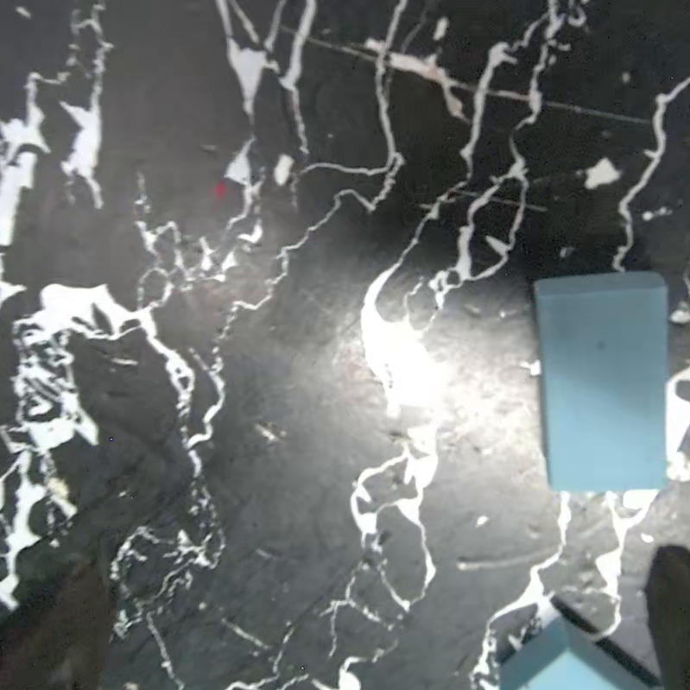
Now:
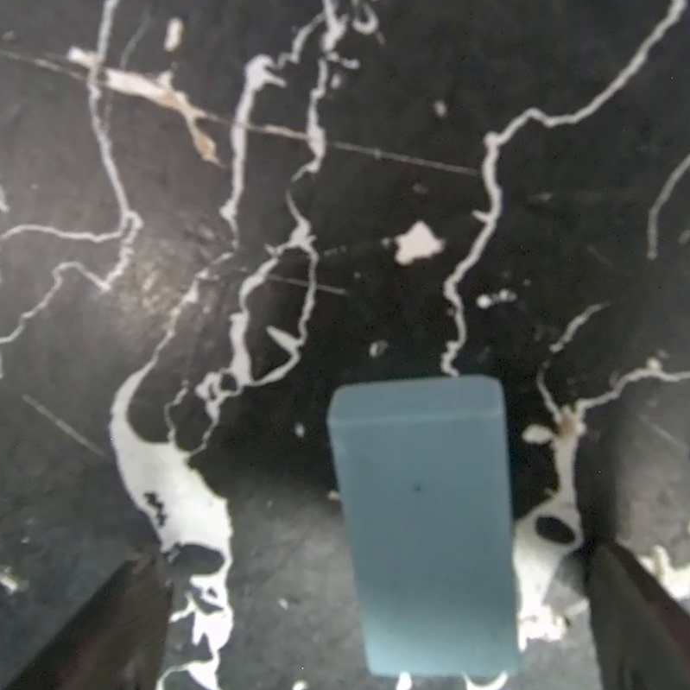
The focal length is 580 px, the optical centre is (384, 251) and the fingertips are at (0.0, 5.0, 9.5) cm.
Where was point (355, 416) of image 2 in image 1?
[557, 293]
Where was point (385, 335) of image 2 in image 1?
[572, 242]
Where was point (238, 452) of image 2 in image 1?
[454, 332]
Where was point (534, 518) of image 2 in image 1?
[675, 381]
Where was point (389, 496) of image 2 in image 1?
[579, 352]
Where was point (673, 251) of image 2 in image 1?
out of view
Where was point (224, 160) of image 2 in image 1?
[467, 115]
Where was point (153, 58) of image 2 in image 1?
[424, 45]
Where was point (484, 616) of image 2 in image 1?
[642, 444]
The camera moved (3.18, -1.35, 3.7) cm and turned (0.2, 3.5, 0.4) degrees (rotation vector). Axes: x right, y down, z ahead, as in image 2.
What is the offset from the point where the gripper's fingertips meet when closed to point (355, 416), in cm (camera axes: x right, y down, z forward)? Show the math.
In image 1: (557, 293)
Lens distortion: small
Without the rotation = (557, 293) rotated by (-0.2, -3.5, -0.4) degrees = (519, 293)
Shift in x = 519 - 355 = 164 px
Pixels from centre = 519 - 384 = 135 px
Depth = (focal length * move right - pixels from centre * move ahead) / shift = (580 * 3.18 - 135 * 3.7) / 164 = (1844.4 - 499.5) / 164 = 1344.9 / 164 = 8.2 cm
Right of the camera = (x - centre x) * depth / focal length = (355 - 384) * 8.2 / 580 = -0.4 cm
Down from the camera = (y - centre y) * depth / focal length = (416 - 251) * 8.2 / 580 = 2.3 cm
Offset = (right, down, depth) - fingertips = (-0.4, 2.3, 8.2) - (0.0, 5.0, 9.5) = (-0.4, -2.7, -1.3) cm
Between the fingers? no
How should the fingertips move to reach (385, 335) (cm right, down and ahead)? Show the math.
In image 1: (572, 242)
Lens distortion: small
Without the rotation = (572, 242) rotated by (-0.2, -3.5, -0.4) degrees = (533, 243)
Shift in x = 533 - 385 = 148 px
Pixels from centre = 533 - 384 = 149 px
Depth = (focal length * move right - pixels from centre * move ahead) / shift = (580 * 3.18 - 149 * 3.7) / 148 = (1844.4 - 551.3) / 148 = 1293.1 / 148 = 8.7 cm
Right of the camera = (x - centre x) * depth / focal length = (385 - 384) * 8.7 / 580 = 0.0 cm
Down from the camera = (y - centre y) * depth / focal length = (335 - 251) * 8.7 / 580 = 1.3 cm
Offset = (right, down, depth) - fingertips = (0.0, 1.3, 8.7) - (0.0, 5.0, 9.5) = (0.0, -3.7, -0.8) cm
Between the fingers? no
